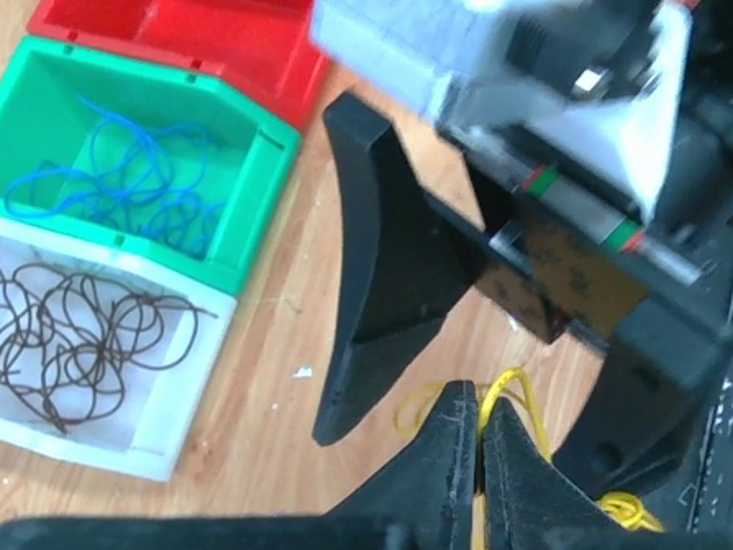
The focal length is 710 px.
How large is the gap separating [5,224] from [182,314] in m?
0.116

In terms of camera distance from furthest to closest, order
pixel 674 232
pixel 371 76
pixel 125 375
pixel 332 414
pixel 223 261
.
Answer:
pixel 125 375 > pixel 223 261 > pixel 332 414 > pixel 674 232 > pixel 371 76

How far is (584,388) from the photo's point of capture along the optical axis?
43.5 centimetres

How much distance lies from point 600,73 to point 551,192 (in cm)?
4.2

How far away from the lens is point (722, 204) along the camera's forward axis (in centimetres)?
18.5

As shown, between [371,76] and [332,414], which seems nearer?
[371,76]

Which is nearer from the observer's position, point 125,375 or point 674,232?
point 674,232

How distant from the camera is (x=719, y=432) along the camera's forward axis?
0.407m

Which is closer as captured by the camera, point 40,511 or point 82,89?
point 40,511

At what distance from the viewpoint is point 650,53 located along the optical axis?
0.126 meters

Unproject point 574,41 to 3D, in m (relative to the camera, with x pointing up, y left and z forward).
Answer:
(0.038, -0.034, 0.113)

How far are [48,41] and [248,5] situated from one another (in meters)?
0.147

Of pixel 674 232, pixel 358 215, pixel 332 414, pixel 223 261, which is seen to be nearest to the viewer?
pixel 674 232

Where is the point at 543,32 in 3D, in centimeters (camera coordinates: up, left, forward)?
(3.8, -2.8, 11.1)

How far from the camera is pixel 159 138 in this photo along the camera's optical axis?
55.2 centimetres

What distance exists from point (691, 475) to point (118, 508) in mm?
365

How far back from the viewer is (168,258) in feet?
1.469

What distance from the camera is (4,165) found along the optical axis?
50.5 centimetres

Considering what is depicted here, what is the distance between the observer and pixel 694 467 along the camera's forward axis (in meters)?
0.411

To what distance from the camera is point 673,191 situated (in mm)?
176

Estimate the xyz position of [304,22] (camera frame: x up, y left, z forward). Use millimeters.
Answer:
(190, 44, 562)

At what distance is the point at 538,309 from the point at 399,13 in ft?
0.400

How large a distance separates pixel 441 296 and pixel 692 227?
9.3cm
